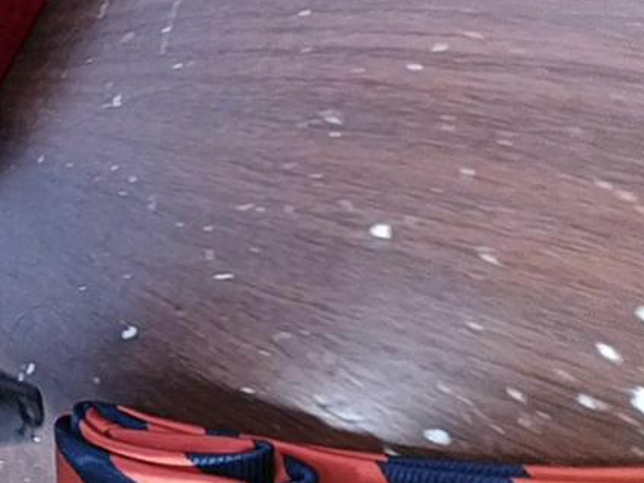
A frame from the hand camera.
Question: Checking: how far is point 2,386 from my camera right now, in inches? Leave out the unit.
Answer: 3.7

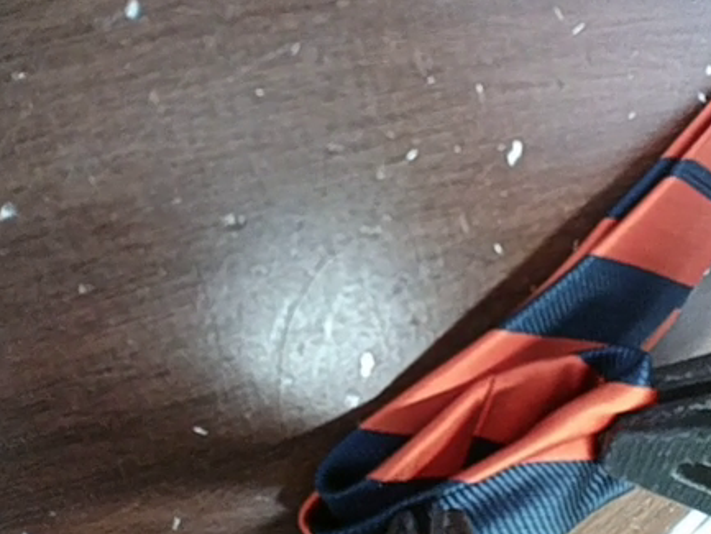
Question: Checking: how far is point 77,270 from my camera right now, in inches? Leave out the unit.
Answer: 3.0

